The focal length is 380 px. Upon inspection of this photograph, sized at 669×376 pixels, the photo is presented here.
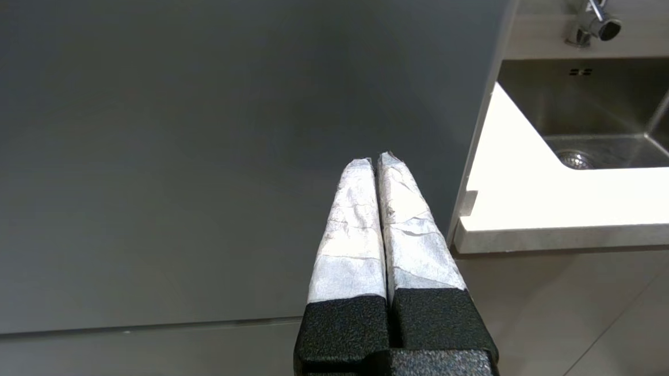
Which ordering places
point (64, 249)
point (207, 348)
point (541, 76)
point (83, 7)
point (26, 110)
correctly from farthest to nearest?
point (541, 76), point (207, 348), point (64, 249), point (26, 110), point (83, 7)

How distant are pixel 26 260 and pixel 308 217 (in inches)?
9.14

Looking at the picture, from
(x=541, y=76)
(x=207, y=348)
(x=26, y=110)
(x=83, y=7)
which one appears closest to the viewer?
(x=83, y=7)

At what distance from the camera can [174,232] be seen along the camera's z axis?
0.939 feet

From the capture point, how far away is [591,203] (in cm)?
44.4

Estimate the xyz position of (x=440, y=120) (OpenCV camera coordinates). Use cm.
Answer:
(6.8, -4.3, 23.8)

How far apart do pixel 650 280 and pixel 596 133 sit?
1.701 ft

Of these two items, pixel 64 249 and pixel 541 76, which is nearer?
pixel 64 249

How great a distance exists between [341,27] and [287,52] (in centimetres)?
3.2

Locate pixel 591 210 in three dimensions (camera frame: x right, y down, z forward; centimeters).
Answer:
(30.6, 2.7, 43.4)

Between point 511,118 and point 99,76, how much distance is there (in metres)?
0.57

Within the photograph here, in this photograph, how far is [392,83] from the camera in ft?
0.72

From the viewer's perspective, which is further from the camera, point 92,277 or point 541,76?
point 541,76

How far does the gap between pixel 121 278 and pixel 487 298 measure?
46.9cm

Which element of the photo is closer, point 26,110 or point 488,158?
point 26,110

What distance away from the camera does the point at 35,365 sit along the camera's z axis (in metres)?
0.41

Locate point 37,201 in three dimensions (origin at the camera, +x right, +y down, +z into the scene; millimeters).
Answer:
(-205, 9, 258)

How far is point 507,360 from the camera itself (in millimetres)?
689

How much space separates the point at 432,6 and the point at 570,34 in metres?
0.84

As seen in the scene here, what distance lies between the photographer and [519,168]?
0.50 m

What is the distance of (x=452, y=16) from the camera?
0.20 metres

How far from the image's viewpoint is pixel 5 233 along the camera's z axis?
0.920ft

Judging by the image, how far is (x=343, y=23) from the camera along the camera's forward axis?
19.5 cm
